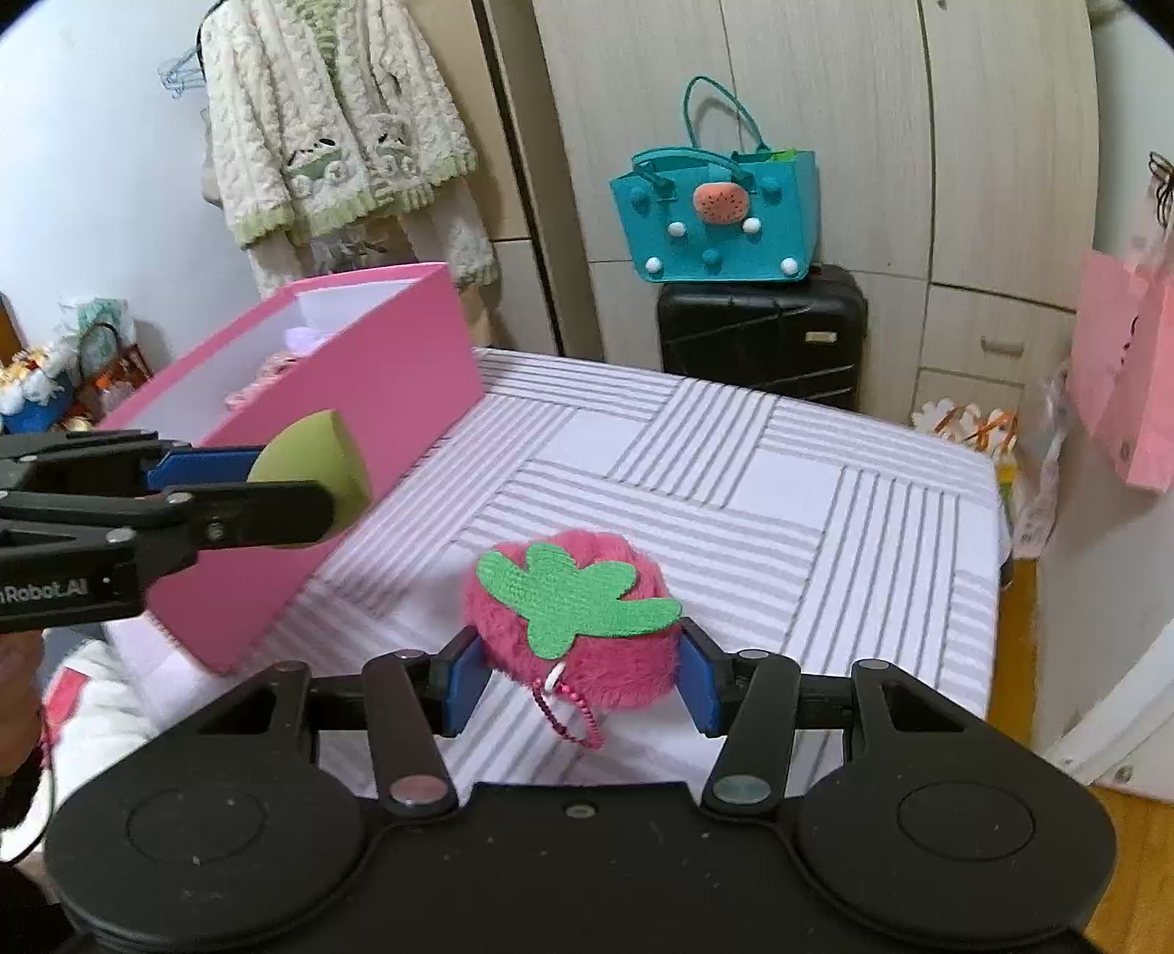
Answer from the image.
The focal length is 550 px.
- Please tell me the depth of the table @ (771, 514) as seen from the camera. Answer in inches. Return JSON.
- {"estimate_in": 10.4}
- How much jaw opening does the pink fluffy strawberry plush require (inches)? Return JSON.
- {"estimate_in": 2.0}
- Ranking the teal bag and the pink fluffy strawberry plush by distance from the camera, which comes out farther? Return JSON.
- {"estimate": "teal bag"}
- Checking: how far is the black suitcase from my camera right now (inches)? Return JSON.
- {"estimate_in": 31.1}
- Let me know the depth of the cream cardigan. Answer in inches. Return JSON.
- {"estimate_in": 29.8}
